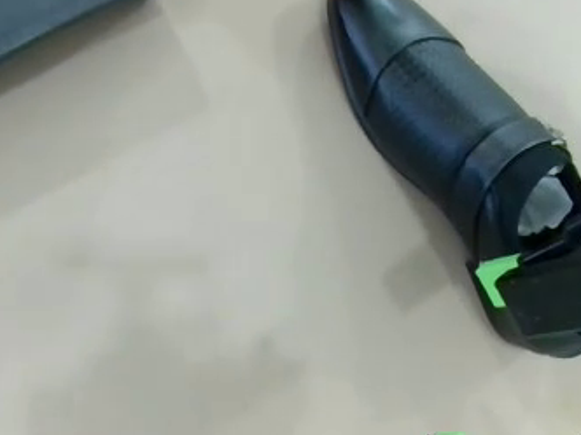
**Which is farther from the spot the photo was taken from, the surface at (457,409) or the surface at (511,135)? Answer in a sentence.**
When the surface at (457,409) and the surface at (511,135) are compared by camera distance, the farther is the surface at (457,409).

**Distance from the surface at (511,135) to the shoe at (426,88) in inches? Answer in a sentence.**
The vector from the shoe at (426,88) to the surface at (511,135) has a length of 2 inches.

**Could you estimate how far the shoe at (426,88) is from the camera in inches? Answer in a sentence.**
From the lens, the shoe at (426,88) is about 14 inches away.

